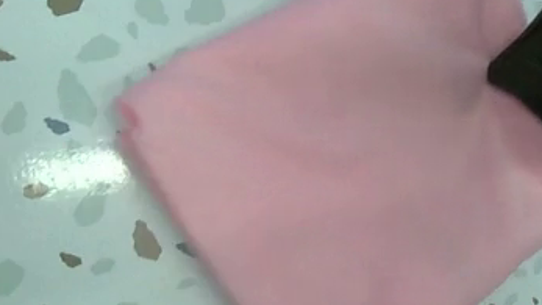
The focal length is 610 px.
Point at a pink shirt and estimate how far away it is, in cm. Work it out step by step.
Pixel: (339, 147)
Edges: (284, 7), (490, 292)
Apparent size = √((490 − 284)² + (292 − 7)²) = 352 px
Real size ≈ 20.2 cm
Distance from the camera = focal length × real size / apparent size = 610 × 20.2 / 352 = 35.0 cm
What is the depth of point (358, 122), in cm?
33.3
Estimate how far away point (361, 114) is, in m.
0.33
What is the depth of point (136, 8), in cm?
29.9
